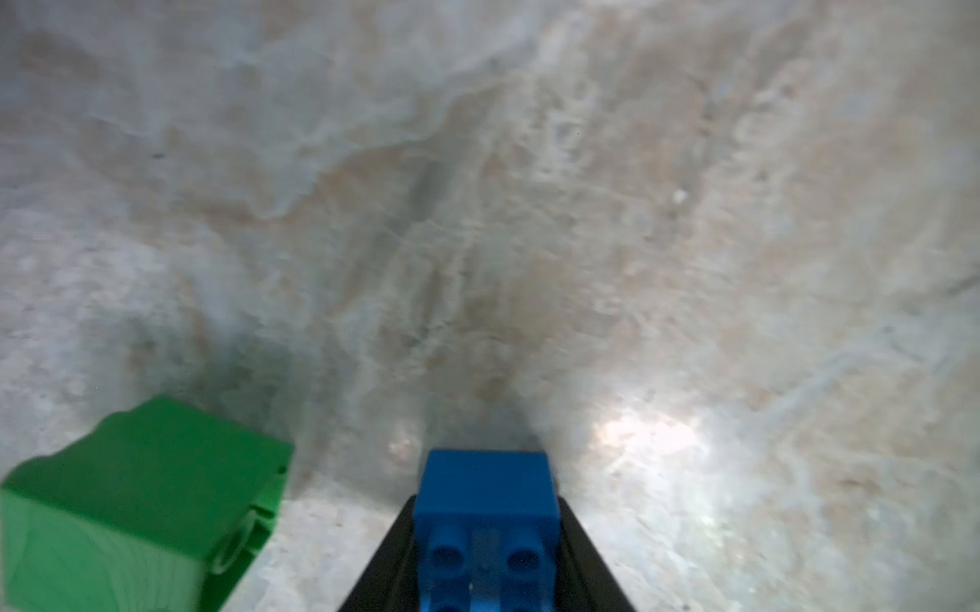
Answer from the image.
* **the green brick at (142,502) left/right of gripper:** left
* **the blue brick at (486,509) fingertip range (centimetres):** 2.4
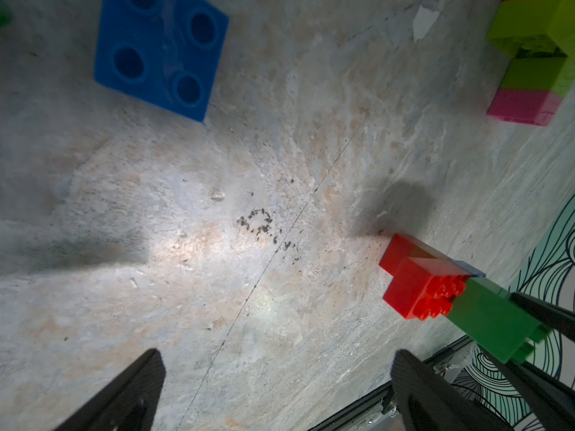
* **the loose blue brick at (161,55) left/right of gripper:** left
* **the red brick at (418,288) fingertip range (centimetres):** 10.9
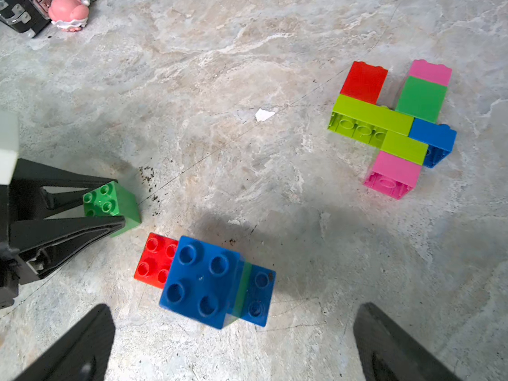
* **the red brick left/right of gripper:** left
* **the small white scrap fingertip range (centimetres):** 23.0
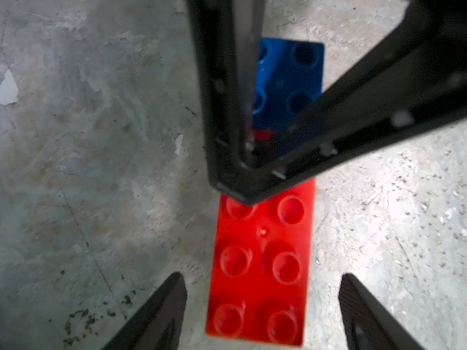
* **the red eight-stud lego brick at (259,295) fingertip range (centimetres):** 1.8
